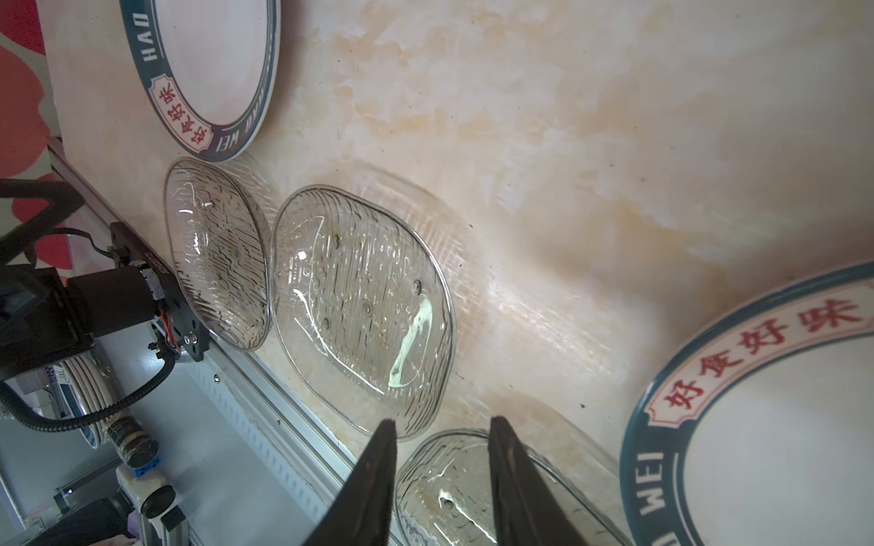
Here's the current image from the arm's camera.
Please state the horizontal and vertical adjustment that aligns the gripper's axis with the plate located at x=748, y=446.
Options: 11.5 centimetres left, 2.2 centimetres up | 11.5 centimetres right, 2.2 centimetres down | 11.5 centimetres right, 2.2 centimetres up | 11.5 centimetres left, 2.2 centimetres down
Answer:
11.5 centimetres right, 2.2 centimetres down
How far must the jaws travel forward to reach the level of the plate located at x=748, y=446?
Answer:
1.0 centimetres
